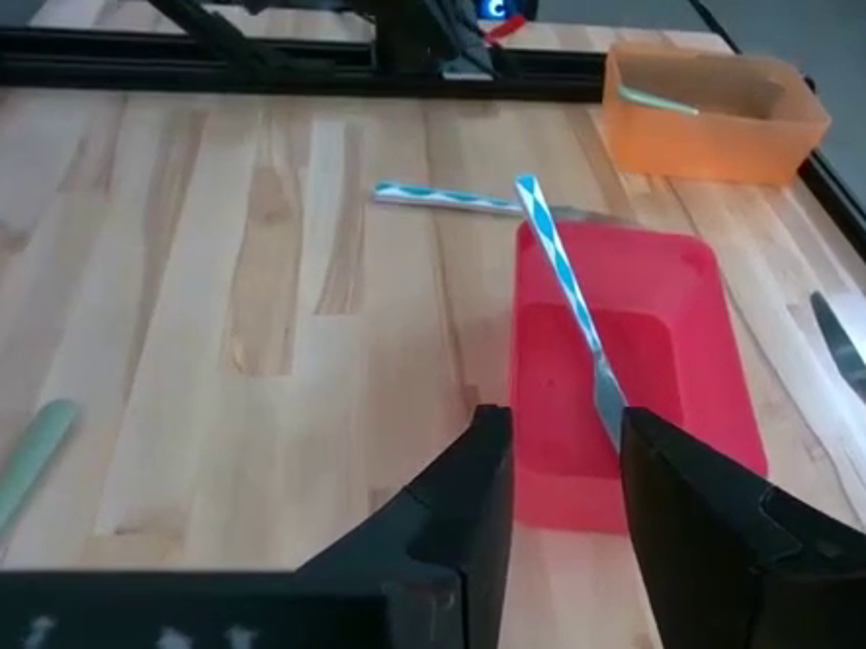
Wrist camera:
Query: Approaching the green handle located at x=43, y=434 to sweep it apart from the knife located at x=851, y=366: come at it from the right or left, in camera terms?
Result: right
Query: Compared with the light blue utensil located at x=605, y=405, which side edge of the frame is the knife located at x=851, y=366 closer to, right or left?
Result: right
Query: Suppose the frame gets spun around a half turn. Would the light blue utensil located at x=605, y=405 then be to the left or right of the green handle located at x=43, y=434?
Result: left
